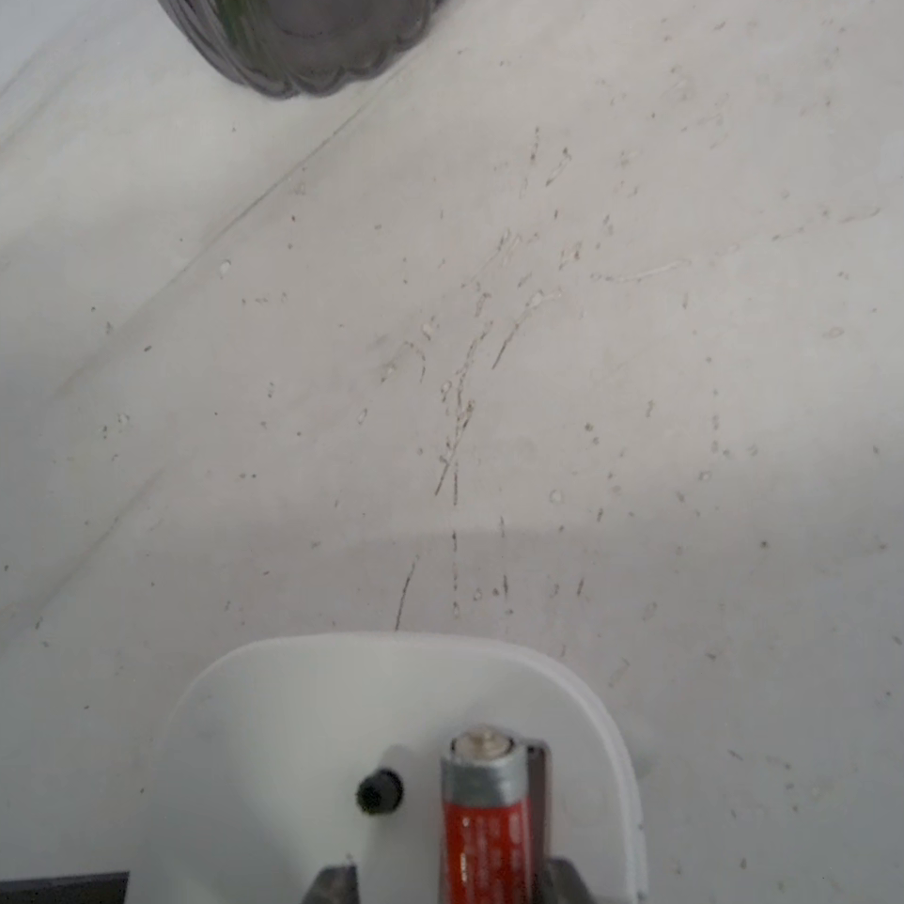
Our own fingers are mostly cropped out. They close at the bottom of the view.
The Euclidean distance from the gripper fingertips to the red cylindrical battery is 0.021 m.
